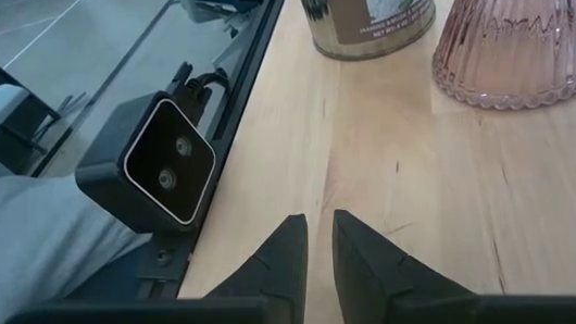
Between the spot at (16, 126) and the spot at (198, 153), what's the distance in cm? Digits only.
230.6
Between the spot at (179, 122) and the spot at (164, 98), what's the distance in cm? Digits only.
1.2
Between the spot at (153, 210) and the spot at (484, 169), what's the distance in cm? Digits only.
13.1
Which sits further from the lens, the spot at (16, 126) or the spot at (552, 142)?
spot at (16, 126)
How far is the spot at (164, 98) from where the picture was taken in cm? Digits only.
14.9
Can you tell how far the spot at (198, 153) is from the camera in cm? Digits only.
16.4
